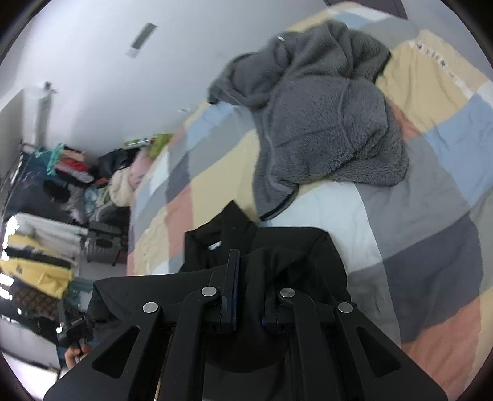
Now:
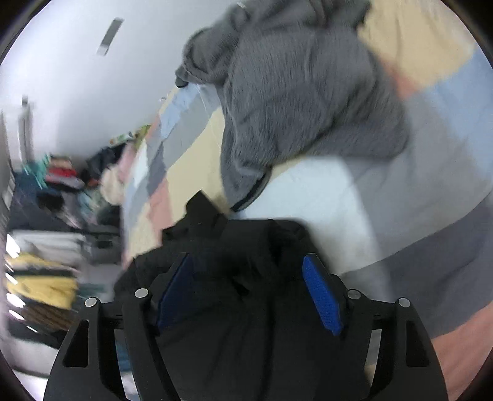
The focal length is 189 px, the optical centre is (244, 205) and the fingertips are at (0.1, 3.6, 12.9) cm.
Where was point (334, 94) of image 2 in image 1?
[358, 135]
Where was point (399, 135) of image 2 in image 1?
[400, 168]
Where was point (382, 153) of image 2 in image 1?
[386, 182]
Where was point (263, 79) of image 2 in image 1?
[305, 114]
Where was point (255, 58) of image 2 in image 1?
[298, 95]
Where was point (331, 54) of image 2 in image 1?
[359, 103]
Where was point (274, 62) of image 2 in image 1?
[314, 102]
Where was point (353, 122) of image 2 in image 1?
[367, 157]
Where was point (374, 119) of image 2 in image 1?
[383, 156]
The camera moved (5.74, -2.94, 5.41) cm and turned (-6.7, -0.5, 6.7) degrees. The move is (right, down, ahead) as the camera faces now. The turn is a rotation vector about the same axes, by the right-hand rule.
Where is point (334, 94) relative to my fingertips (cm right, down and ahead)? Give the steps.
Same point in image 1: (358, 135)
Lens distortion: too large to triangulate
Depth by eye ≈ 15.1 cm
Right of the camera ≈ 9.1 cm
Down from the camera ≈ -11.2 cm
From the fingertips = (right, down, depth) - fingertips = (9.1, -11.2, 15.1) - (0.1, 3.6, 12.9) = (9.0, -14.8, 2.2) cm
Would the fingertips close on that exact spot? no
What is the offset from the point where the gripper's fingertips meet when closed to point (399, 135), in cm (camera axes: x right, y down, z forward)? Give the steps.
Same point in image 1: (400, 168)
Lens distortion: too large to triangulate
Depth by eye ≈ 15.3 cm
Right of the camera ≈ 17.9 cm
Down from the camera ≈ -8.2 cm
From the fingertips = (right, down, depth) - fingertips = (17.9, -8.2, 15.3) - (0.1, 3.6, 12.9) = (17.8, -11.8, 2.4) cm
Would the fingertips close on that exact spot? no
